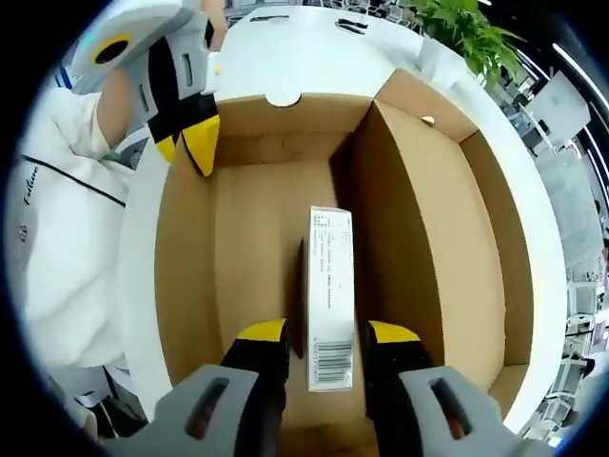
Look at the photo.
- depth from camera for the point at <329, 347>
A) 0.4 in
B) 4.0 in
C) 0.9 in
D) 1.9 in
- B
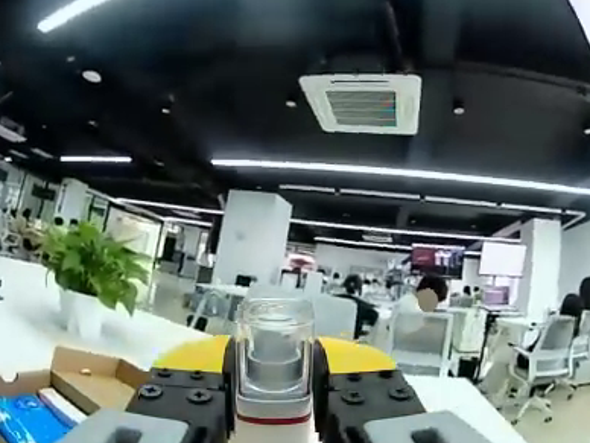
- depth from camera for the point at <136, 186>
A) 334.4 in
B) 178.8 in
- B
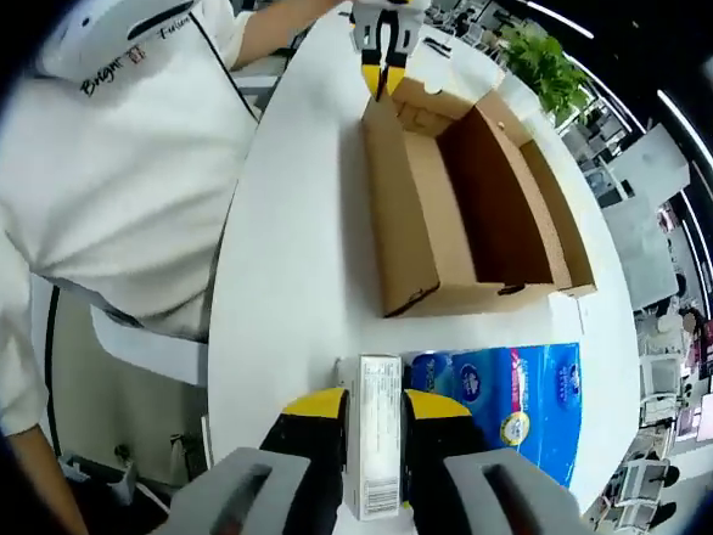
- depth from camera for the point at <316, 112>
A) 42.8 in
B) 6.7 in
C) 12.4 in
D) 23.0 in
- C
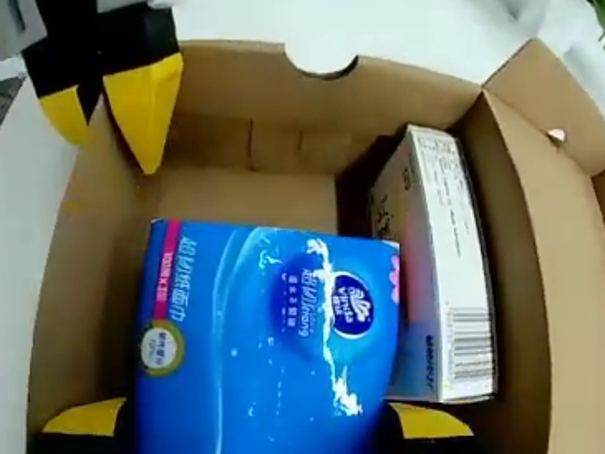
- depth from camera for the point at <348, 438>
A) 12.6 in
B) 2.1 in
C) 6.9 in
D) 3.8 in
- D
